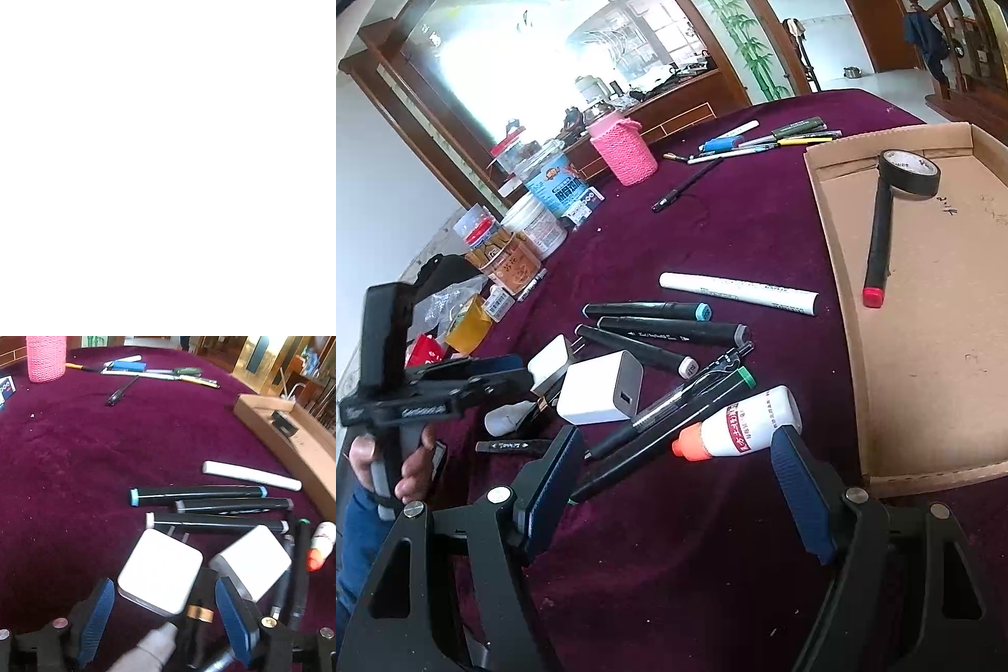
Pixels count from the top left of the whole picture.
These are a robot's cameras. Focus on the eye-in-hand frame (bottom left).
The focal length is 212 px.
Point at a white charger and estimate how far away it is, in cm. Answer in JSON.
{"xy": [161, 571], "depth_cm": 13.7}
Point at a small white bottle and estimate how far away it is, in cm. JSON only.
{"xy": [137, 671], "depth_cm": 10.4}
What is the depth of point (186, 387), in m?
0.35
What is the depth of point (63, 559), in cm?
14.9
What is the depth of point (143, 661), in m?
0.11
